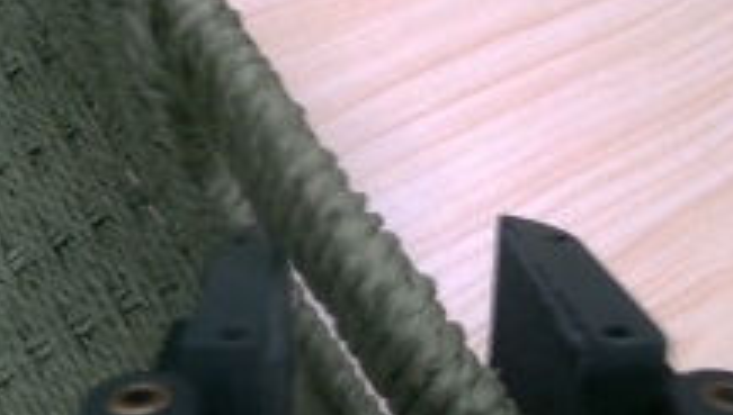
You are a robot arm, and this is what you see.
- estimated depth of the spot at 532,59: 25 cm.
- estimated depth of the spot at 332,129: 22 cm.
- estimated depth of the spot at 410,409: 8 cm.
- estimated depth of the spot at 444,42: 25 cm.
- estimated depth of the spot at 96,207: 19 cm.
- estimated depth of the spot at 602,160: 24 cm.
